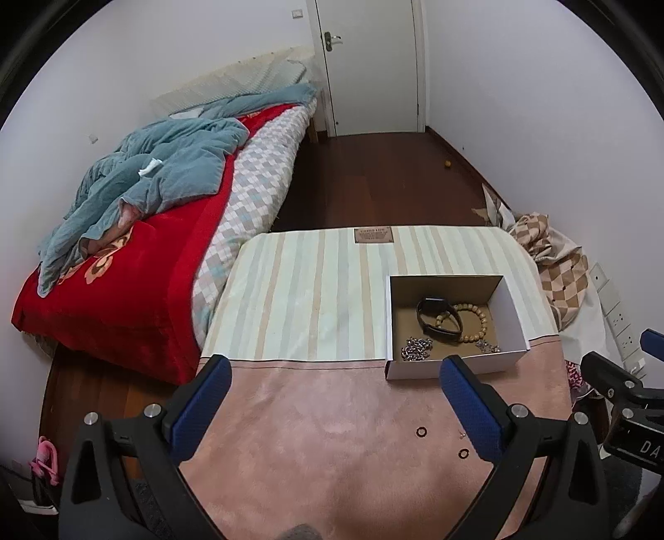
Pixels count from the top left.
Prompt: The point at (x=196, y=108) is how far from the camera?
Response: 161.2 cm

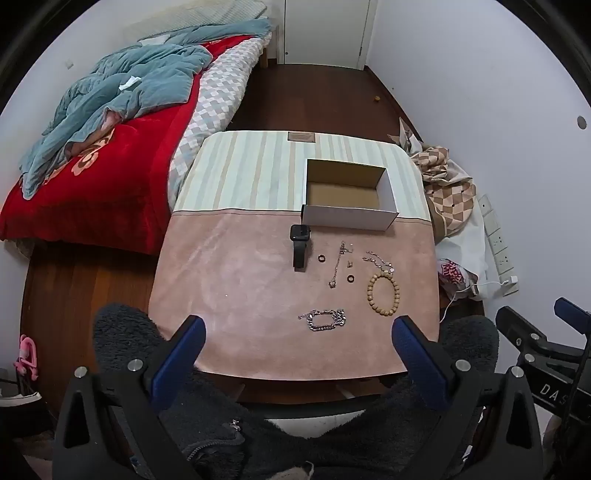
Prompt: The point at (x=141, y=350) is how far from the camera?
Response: 29.2 cm

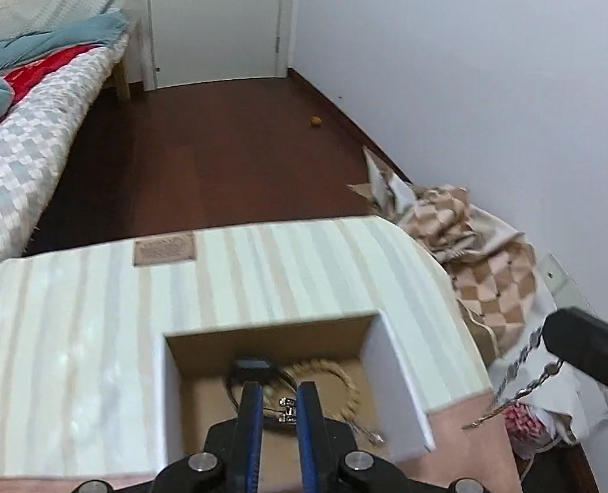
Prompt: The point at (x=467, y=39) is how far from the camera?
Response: 85.3 cm

